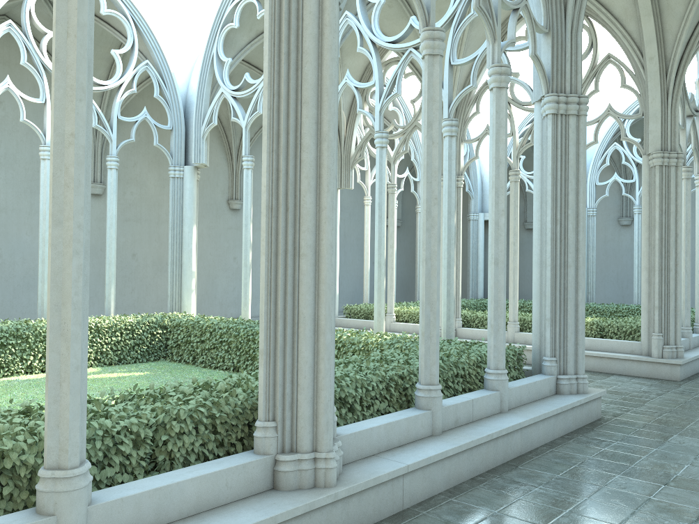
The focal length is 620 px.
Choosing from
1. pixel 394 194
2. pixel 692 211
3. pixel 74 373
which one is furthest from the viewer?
pixel 692 211

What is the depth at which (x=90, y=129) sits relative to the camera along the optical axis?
3282mm

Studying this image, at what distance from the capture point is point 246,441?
448cm

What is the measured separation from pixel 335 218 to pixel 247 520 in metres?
2.00

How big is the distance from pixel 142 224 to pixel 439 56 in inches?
529

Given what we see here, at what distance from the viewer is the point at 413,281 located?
27075 millimetres

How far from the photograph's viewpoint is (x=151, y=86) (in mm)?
17555

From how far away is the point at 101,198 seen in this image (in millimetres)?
16440

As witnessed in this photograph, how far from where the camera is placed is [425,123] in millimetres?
5659

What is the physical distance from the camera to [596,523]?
4529 mm

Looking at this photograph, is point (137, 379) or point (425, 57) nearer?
point (425, 57)

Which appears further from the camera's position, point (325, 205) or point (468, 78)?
point (468, 78)

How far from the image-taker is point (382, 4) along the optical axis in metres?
9.86

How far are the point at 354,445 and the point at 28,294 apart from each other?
13.0 meters

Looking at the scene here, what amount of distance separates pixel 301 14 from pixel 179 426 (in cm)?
289

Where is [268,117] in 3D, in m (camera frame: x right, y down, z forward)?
(-0.55, -0.98, 4.21)

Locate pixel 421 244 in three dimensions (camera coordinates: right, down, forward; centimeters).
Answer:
(67, -16, 572)

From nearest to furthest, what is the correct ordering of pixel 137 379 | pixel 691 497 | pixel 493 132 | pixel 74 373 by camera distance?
1. pixel 74 373
2. pixel 691 497
3. pixel 493 132
4. pixel 137 379

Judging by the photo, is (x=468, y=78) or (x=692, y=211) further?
(x=692, y=211)

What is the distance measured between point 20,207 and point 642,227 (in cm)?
1385

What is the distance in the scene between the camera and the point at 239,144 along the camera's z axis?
64.1 ft

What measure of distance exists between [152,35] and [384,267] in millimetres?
7336

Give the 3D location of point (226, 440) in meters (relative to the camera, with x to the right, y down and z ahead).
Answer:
(-0.87, 1.26, 4.37)
